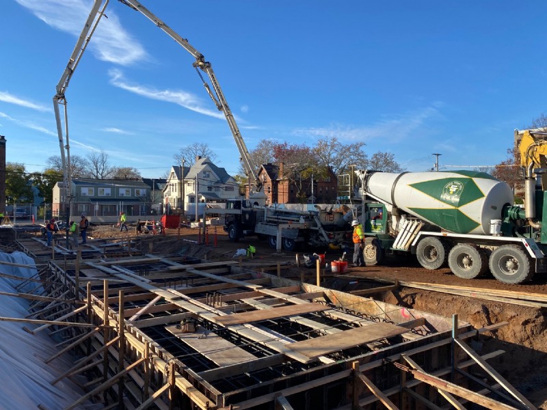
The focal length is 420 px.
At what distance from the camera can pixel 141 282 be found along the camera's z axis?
10.5m

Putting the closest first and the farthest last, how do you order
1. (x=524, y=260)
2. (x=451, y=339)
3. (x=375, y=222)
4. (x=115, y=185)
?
(x=451, y=339), (x=524, y=260), (x=375, y=222), (x=115, y=185)

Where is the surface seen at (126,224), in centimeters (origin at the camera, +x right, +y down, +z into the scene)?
(-1292, 171, 3722)

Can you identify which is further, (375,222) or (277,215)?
(277,215)

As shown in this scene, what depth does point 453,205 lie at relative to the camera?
39.4ft

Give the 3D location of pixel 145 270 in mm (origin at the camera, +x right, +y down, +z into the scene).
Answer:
(-3824, 1979, 12734)

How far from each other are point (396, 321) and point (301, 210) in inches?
471

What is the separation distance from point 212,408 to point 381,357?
2.50 meters

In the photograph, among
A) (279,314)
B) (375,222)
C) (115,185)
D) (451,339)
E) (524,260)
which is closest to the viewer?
(451,339)

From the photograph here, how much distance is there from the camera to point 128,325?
6.88m

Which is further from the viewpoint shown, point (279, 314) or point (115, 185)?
point (115, 185)

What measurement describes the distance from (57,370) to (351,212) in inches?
485

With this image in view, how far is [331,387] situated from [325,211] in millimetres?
14086

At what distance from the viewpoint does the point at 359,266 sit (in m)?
14.8

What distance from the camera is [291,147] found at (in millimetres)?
53625

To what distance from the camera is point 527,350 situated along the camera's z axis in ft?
28.4

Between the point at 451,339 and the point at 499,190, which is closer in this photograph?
the point at 451,339

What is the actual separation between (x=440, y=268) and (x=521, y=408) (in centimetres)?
865

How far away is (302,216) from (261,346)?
495 inches

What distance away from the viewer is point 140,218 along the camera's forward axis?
1863 inches

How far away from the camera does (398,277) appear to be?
12.5m

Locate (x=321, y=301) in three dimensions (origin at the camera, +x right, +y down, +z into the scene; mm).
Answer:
(1054, 2145, 9414)

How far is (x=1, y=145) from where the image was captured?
1575 inches
